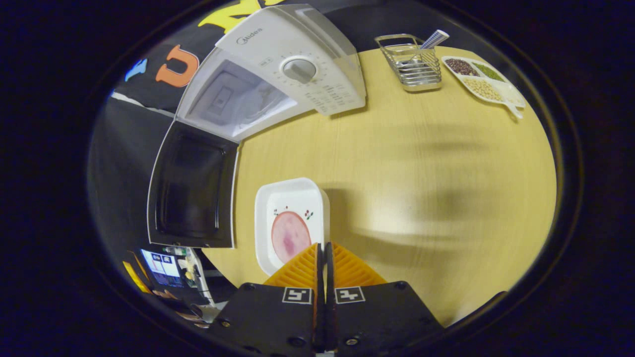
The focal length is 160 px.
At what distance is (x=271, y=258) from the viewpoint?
195 mm

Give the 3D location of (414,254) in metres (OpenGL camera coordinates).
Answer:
(0.118, -0.099, -0.146)

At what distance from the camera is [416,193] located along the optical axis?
0.534 feet

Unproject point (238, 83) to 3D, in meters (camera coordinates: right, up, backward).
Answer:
(-0.272, 0.386, -0.395)

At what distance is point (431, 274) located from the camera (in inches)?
4.89

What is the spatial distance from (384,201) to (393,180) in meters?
0.03

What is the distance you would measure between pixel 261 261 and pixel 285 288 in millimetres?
150

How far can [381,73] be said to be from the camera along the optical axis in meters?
0.22

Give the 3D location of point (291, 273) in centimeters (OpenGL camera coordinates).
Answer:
(-1.7, -7.1, -9.1)

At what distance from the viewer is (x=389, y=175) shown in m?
0.19

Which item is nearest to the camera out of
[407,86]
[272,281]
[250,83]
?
[272,281]

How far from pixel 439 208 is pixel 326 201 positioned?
13.5 cm

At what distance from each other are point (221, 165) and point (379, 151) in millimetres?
400

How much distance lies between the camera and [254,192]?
1.132ft

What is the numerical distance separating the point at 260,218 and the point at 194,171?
0.28 meters

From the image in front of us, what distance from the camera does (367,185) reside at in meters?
0.20

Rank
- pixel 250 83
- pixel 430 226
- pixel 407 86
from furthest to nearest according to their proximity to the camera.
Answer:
pixel 250 83
pixel 407 86
pixel 430 226

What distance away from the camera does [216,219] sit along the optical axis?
1.138 feet

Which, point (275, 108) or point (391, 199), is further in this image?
point (275, 108)

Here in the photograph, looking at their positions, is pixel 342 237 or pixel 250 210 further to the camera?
pixel 250 210

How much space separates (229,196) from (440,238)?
462 mm

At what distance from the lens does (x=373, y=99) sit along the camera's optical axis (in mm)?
219

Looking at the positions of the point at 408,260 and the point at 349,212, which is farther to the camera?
the point at 349,212
